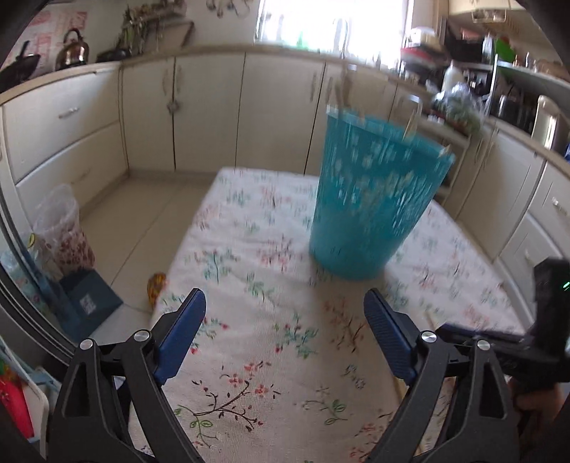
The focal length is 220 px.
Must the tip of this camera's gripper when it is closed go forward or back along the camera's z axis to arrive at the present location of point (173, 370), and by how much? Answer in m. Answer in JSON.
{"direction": "back", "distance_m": 0.067}

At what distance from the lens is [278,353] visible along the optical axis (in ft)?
0.512

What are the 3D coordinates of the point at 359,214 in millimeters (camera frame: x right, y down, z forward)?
(66, -15, 180)

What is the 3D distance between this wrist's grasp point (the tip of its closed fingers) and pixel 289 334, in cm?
6.7

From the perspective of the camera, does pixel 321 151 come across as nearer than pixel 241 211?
No

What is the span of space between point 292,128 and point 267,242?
0.901 meters

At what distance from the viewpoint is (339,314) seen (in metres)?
0.195

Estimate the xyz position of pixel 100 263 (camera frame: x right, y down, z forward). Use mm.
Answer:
(-735, 128, 652)

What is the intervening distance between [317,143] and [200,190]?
0.680 meters

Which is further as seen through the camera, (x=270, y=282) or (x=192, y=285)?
(x=270, y=282)

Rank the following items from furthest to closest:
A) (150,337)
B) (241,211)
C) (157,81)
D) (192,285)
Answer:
(157,81) → (241,211) → (192,285) → (150,337)

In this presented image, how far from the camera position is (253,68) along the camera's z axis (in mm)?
807

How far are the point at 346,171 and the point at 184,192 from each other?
1126 millimetres

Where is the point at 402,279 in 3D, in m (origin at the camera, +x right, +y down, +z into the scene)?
(0.150, 0.060, 0.241)

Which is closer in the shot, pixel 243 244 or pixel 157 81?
pixel 243 244

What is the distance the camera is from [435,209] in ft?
1.347

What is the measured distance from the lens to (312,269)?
0.776 ft

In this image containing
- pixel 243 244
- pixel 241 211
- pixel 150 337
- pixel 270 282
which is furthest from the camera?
pixel 241 211

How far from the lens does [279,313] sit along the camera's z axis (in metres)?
0.187

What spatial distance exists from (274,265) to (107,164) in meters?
1.264

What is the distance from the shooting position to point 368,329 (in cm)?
18.3

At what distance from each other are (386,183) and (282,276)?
0.134 m

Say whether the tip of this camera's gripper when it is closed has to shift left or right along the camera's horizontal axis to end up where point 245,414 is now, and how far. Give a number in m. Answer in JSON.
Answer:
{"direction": "left", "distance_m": 0.026}

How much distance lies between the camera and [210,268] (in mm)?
213

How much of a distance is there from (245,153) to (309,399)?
1.115 meters

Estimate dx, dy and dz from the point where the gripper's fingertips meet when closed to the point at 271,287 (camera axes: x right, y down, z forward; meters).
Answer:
(-0.011, 0.020, 0.078)

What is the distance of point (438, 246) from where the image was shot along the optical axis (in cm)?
30.6
